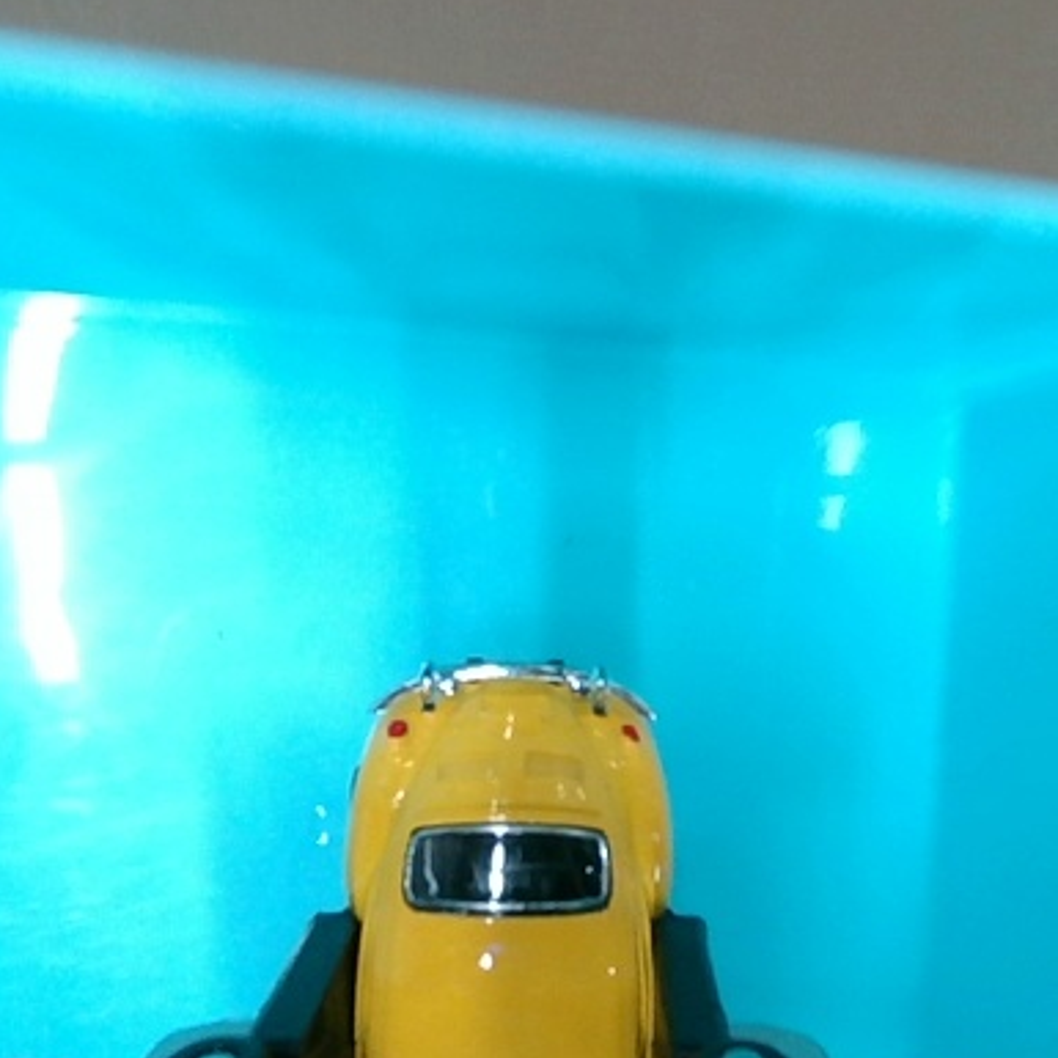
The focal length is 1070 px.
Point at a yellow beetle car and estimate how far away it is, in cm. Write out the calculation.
Position in the image: (512, 836)
Edge pixels: (361, 941), (649, 941)
Apparent size = 649 - 361 = 288 px
True size: about 3.5 cm
Depth = focal length * true size / apparent size = 1070 * 3.5 / 288 = 13.0 cm
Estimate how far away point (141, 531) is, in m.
0.22
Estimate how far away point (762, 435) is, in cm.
24.5
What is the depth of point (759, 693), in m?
0.25
